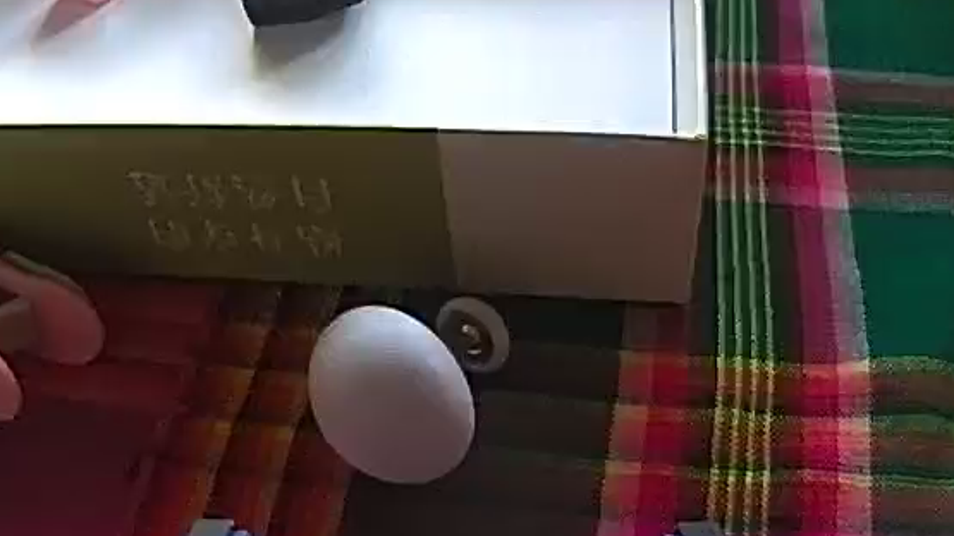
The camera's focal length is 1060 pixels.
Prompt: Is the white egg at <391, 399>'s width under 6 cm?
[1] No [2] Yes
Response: [2] Yes

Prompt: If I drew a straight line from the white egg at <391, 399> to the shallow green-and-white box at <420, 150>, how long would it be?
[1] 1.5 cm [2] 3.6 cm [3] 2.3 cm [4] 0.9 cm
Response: [2] 3.6 cm

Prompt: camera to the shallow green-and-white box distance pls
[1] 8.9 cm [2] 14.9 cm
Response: [2] 14.9 cm

